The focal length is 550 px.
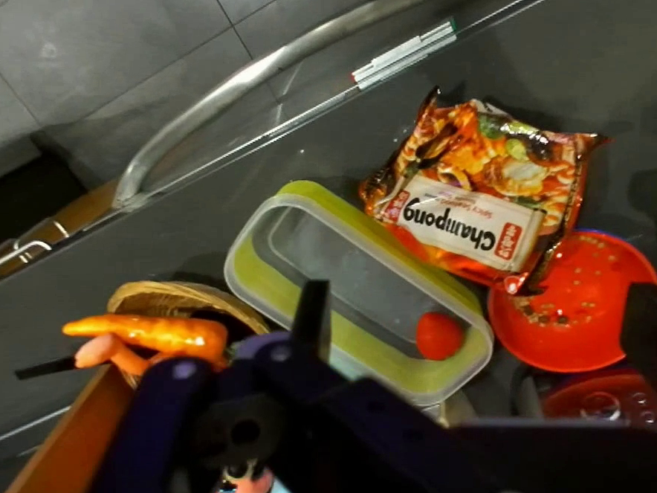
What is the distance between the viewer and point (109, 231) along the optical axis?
1.820ft

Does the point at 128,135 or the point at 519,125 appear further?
the point at 128,135

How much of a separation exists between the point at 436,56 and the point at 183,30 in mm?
1032

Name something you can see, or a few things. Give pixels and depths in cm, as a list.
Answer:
- red bowl (590, 310): 47.4 cm
- orange Champong noodle packet (481, 191): 40.1 cm
- red tomato (438, 336): 49.8 cm
- yellow-green plastic container (356, 274): 52.8 cm

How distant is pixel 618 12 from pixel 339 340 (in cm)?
35.4

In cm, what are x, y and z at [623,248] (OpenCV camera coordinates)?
(23.6, 0.2, 41.7)

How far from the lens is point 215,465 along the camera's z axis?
0.11 m

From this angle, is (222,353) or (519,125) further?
(222,353)

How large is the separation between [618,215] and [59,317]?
1.888 feet

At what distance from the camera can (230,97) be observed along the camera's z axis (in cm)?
55.5

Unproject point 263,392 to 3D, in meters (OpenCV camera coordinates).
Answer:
(-0.013, 0.029, 0.111)

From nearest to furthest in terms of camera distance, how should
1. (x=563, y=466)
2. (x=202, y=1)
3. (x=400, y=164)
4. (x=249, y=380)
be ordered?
(x=563, y=466), (x=249, y=380), (x=400, y=164), (x=202, y=1)

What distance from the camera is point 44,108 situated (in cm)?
144.8

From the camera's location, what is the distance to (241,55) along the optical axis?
129.8 centimetres

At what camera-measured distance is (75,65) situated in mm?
1384

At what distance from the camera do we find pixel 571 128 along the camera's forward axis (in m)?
0.43

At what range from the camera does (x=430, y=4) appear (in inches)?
19.66

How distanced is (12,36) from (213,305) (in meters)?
1.23
